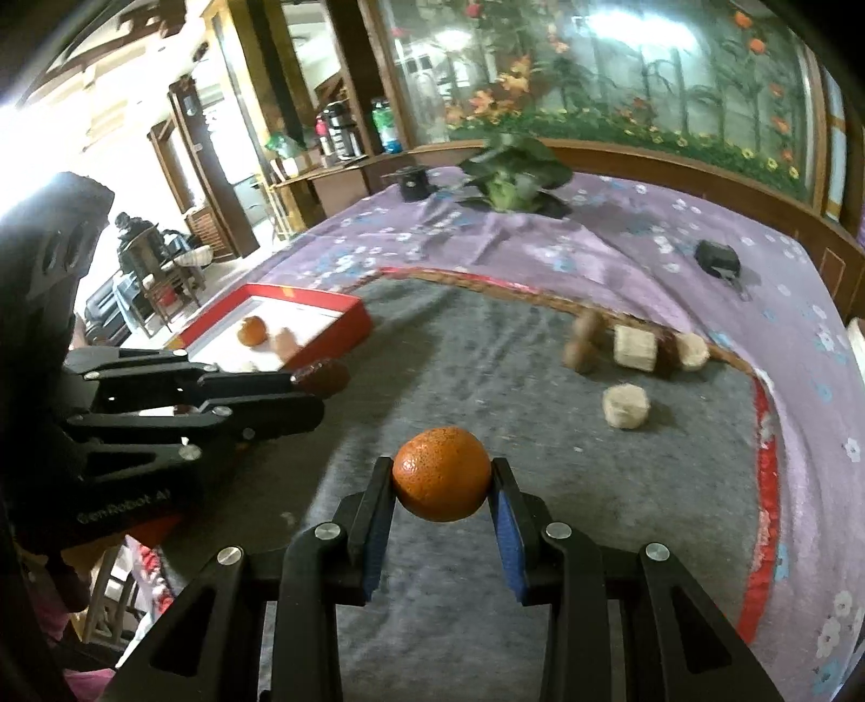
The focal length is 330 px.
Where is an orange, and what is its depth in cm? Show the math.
Position in the image: (443, 473)
Endpoints: (394, 480), (490, 468)
Size in pixels = sqrt((490 - 394)**2 + (480 - 468)**2) = 97 px
Real size ~ 3.2 cm
Depth = focal length * real size / size in pixels = 330 * 3.2 / 97 = 10.9 cm
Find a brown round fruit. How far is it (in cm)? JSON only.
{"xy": [253, 330], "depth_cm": 28.8}
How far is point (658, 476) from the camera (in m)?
0.15
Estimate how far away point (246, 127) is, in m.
1.50
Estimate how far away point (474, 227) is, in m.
0.40
